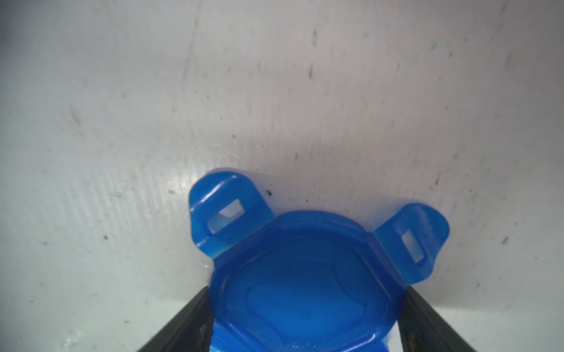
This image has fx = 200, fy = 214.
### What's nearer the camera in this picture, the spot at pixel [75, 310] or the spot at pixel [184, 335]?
the spot at pixel [184, 335]

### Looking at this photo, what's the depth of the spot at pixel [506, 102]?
0.062 m

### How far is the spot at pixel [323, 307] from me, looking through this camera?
0.079 m

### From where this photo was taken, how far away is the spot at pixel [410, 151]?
0.068 m

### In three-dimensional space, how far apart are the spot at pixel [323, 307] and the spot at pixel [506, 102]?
0.092 m

